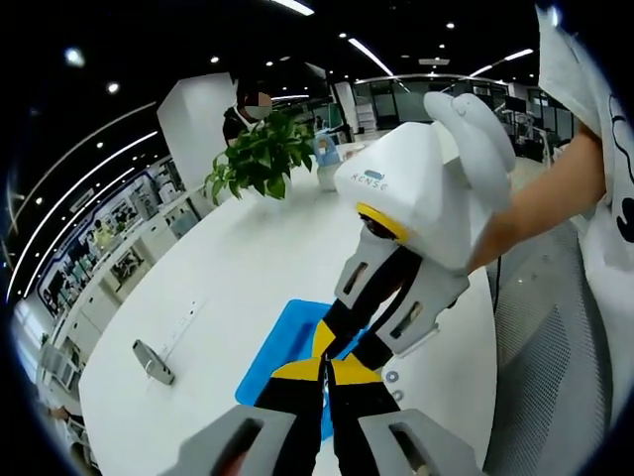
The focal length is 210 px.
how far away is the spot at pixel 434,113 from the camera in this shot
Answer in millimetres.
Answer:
68 mm.
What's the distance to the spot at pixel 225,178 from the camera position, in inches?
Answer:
22 in.
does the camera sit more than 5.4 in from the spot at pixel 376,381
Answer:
No.
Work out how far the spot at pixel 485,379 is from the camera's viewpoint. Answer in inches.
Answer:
7 in.
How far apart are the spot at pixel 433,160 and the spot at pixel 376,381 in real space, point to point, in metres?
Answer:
0.09 m.
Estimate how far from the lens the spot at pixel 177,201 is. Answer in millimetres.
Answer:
2040 mm.
